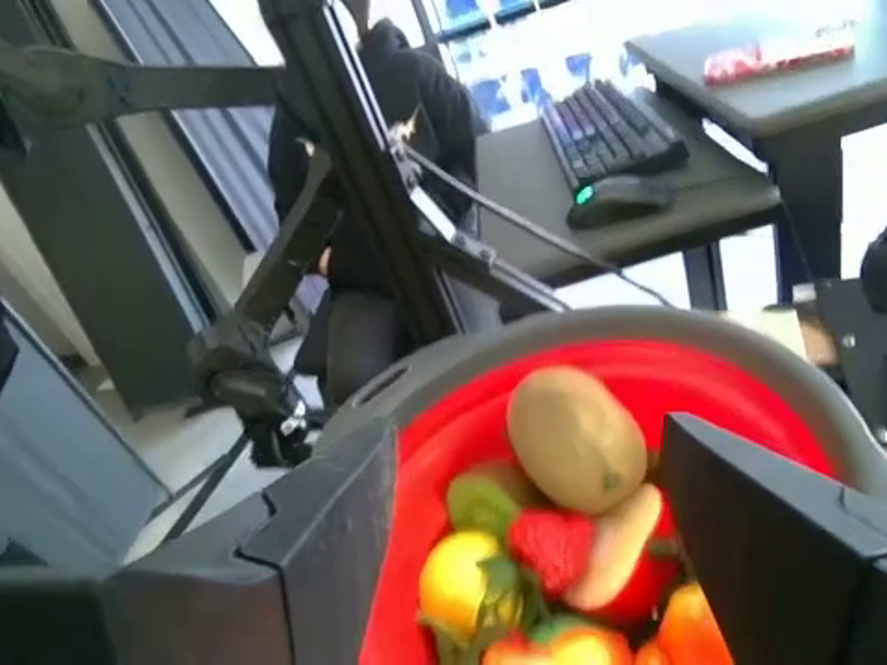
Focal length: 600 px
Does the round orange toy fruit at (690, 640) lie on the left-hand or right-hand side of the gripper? From the hand's current position, the round orange toy fruit at (690, 640) is to the right.
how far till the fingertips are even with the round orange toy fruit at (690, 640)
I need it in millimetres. Counting only the direction the gripper points, the round orange toy fruit at (690, 640) is ahead of the jaw tips by 37 millimetres.
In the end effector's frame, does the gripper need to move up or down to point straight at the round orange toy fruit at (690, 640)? To aim directly at the round orange toy fruit at (690, 640), the end effector must shift, in its own frame, down.
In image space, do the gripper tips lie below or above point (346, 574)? In the photo, the gripper tips are above point (346, 574).
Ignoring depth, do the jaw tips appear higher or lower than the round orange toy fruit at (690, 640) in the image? The jaw tips are higher in the image.
